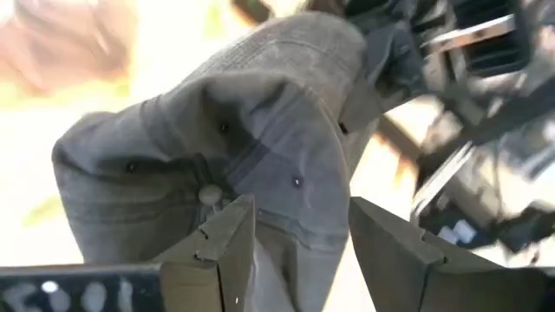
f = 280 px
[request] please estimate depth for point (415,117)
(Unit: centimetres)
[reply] 58.1 cm or so.
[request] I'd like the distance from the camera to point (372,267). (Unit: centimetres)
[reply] About 8.6 cm from the camera.
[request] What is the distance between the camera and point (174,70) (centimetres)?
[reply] Maybe 40.5 cm.
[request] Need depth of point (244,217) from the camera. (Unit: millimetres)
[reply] That's 84 mm.
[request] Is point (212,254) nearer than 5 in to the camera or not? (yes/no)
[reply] Yes
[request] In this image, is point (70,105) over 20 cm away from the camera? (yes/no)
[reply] Yes
